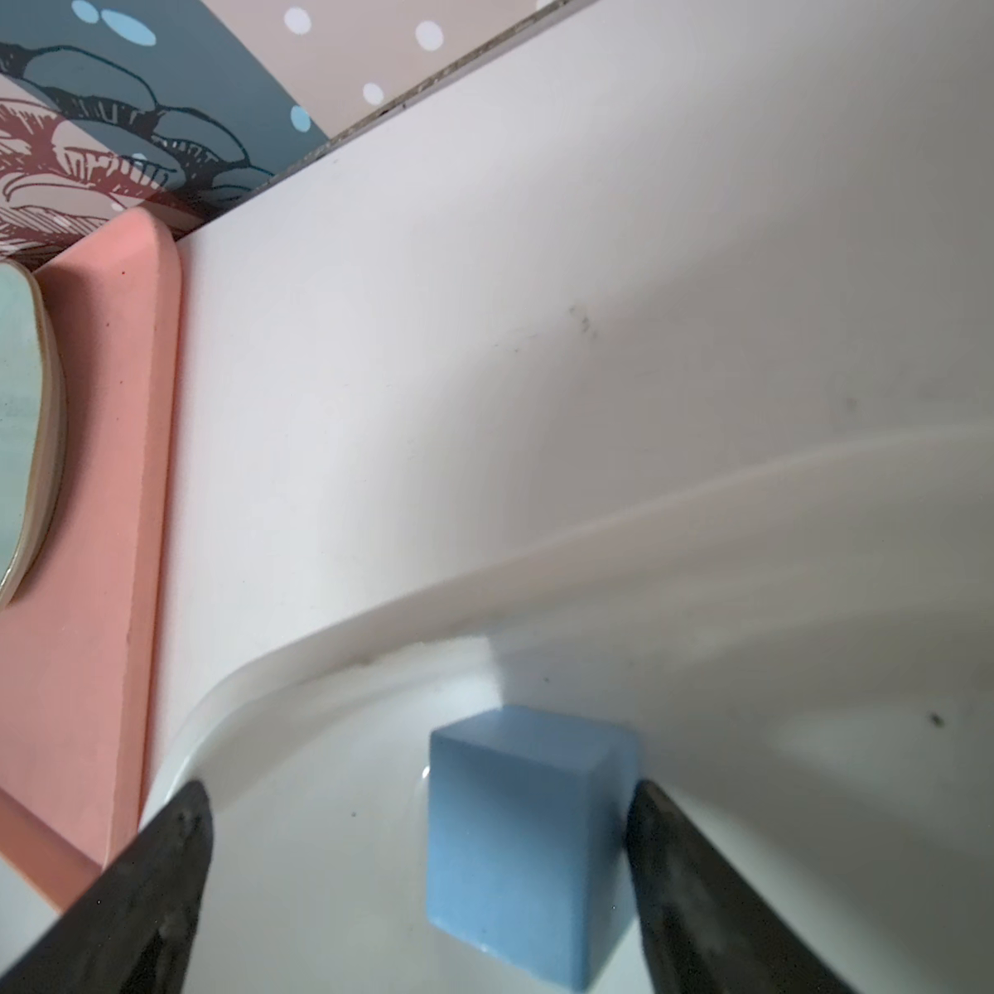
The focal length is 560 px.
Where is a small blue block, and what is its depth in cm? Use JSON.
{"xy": [530, 774], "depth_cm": 8.9}
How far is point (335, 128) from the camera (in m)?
0.215
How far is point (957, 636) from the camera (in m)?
0.084
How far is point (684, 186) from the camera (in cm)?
11.7
